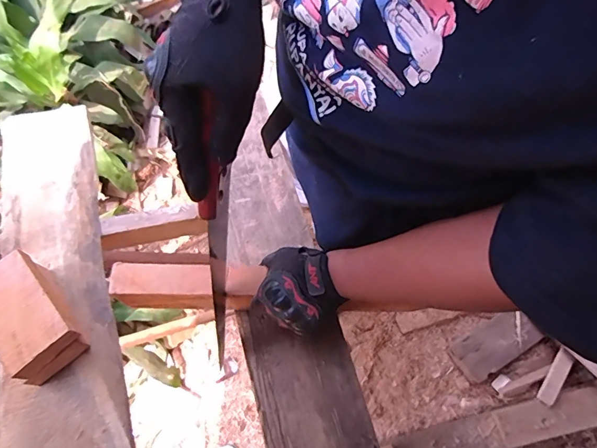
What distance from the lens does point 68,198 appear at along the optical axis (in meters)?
0.741

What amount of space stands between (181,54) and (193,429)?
4.352ft

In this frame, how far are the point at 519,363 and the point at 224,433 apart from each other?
90.1cm

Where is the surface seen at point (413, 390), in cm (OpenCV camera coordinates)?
(33.6, 48.7, 123.3)

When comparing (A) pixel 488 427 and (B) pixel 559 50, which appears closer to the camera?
(B) pixel 559 50

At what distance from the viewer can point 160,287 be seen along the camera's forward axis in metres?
0.573

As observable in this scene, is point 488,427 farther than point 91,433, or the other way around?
point 488,427

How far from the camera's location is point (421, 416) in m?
1.196

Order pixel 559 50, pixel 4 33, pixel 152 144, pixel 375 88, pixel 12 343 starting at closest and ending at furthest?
pixel 559 50 → pixel 375 88 → pixel 12 343 → pixel 4 33 → pixel 152 144

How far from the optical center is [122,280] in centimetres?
56.8

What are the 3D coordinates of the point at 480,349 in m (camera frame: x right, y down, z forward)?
(0.522, 0.360, 1.215)

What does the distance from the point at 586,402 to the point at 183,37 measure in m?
1.338

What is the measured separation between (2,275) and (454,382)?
115.3 centimetres

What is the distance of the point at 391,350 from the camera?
49.99 inches

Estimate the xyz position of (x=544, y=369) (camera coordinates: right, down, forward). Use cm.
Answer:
(69.0, 41.0, 119.5)

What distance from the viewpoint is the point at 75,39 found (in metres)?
1.289

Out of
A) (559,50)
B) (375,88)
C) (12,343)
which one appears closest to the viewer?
(559,50)

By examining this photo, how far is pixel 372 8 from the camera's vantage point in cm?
23.5

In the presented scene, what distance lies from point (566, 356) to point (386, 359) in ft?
1.586

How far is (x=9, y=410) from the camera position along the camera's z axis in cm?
58.2

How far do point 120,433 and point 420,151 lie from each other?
54.8 cm

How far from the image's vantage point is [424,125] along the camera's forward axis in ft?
0.861
